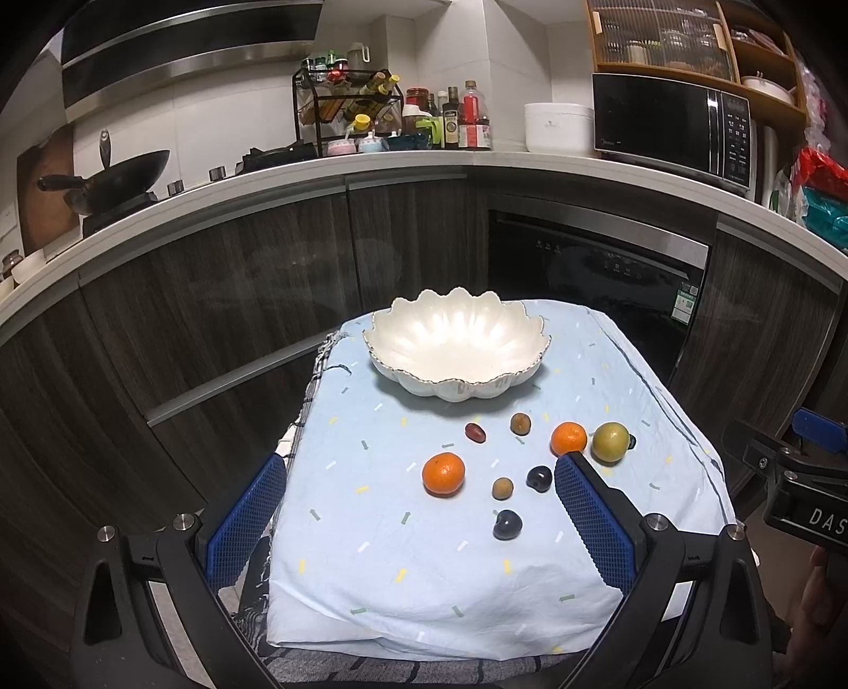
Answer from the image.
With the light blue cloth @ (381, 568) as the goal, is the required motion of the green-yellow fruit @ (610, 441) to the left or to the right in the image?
Left.
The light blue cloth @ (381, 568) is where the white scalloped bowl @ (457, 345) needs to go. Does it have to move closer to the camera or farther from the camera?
Closer.
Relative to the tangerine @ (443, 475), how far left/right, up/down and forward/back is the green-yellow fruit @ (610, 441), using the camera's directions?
Right: 194 millimeters, up: 23 millimeters, forward: 5 millimeters.
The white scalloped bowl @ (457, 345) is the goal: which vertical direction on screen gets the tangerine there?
Up.
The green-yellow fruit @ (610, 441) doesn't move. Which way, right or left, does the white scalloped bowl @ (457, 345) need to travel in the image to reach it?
Right.
